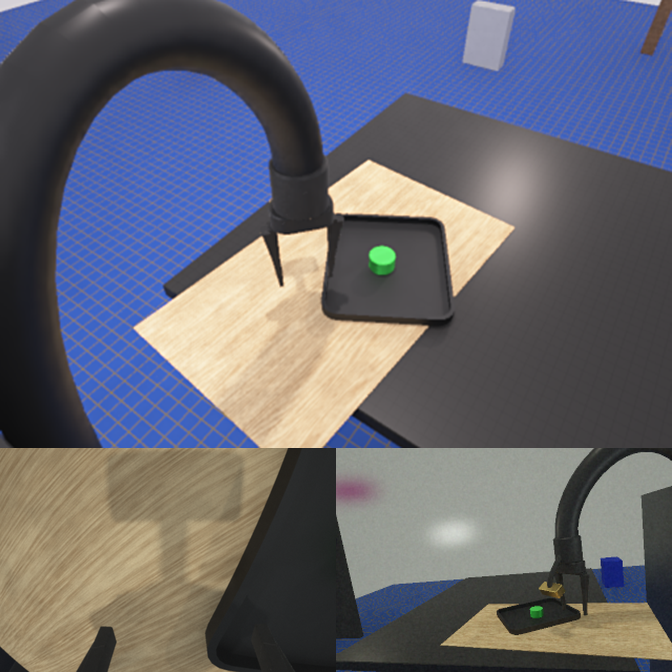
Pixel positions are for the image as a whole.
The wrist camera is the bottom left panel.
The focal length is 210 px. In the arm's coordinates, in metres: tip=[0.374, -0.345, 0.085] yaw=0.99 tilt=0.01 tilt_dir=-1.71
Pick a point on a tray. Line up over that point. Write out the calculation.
Tray: at (315, 561)
Going straight down, the gripper lands at: (183, 593)
Error right in the picture ≈ 0.084 m
Error up in the picture ≈ 0.024 m
Picture right, in the arm's axes = (cos(yaw), sin(yaw)) = (cos(0.99), sin(0.99)) = (0.549, 0.836)
Picture up, in the arm's axes = (-sin(yaw), cos(yaw)) = (-0.836, 0.549)
Move = error right × picture right + error up × picture up = 0.084 × (0.549, 0.836) + 0.024 × (-0.836, 0.549) = (0.026, 0.083) m
Goal = tip + move = (0.374, -0.345) + (0.026, 0.083) = (0.400, -0.262) m
Distance to move = √(0.026² + 0.083²) = 0.087 m
Lined up before the move (within 0.02 m)? 0.087 ≥ 0.02, so no
